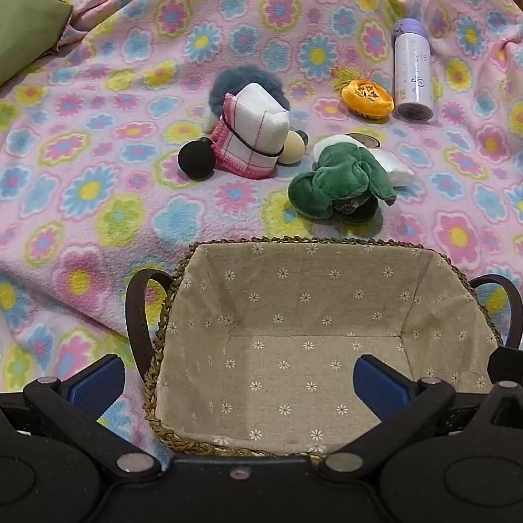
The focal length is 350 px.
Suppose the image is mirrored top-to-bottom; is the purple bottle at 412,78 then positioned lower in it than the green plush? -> Yes
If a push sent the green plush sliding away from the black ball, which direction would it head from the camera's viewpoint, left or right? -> Right
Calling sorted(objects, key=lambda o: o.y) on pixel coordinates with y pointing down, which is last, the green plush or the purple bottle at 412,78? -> The green plush
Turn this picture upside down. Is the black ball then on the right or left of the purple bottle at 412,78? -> Right
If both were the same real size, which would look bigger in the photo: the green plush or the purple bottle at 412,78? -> The green plush
